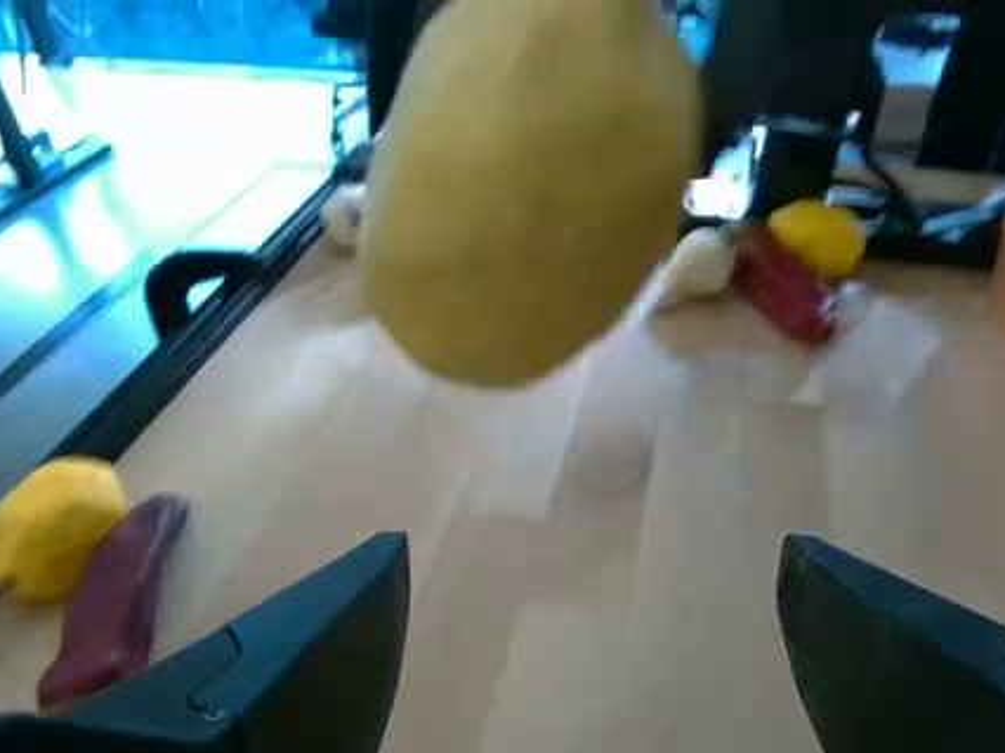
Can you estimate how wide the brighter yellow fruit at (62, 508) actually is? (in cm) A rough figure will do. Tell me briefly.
4 centimeters wide.
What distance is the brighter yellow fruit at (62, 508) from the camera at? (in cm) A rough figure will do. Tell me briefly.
34 centimeters.
